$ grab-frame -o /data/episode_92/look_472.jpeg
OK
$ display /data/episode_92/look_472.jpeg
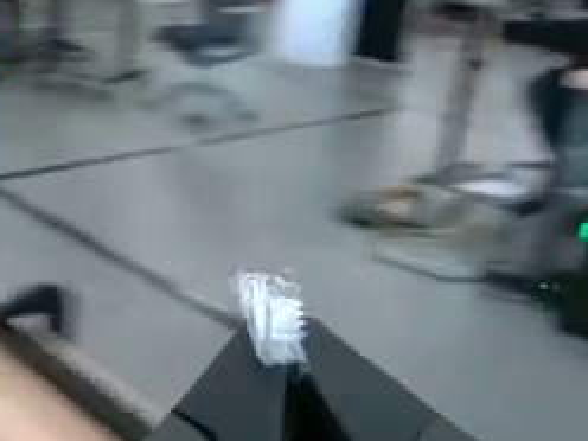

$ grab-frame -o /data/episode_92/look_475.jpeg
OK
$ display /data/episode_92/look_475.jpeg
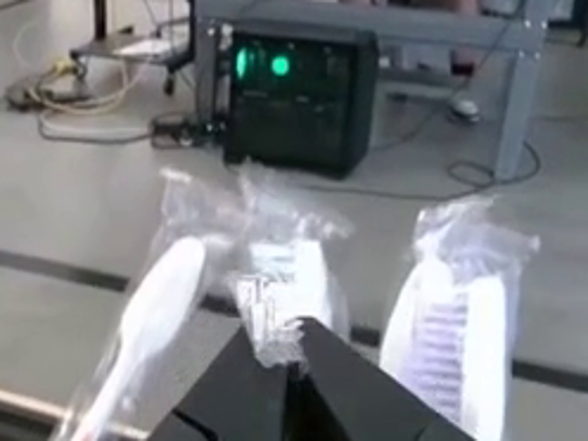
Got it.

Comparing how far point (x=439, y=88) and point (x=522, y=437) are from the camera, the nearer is point (x=522, y=437).
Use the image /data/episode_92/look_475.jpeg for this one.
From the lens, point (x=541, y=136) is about 3.39 m away.
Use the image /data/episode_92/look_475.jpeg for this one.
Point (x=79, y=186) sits 2.60 m from the camera.
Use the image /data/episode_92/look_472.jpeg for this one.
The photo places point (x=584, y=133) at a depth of 2.95 m.
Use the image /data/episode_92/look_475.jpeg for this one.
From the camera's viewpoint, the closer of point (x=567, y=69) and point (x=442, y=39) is point (x=442, y=39).
